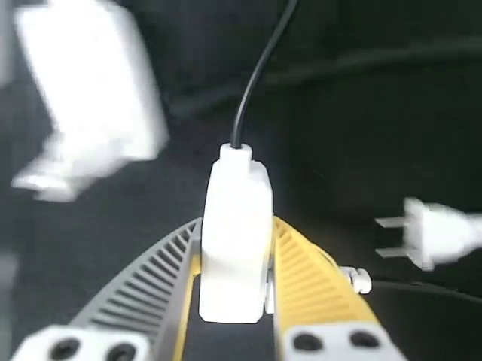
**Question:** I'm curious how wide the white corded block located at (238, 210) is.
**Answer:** It measures about 2.2 cm.

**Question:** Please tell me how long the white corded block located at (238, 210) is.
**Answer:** Best guess, 5.9 cm.

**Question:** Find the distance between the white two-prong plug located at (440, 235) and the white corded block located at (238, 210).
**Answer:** They're about 7.8 cm apart.

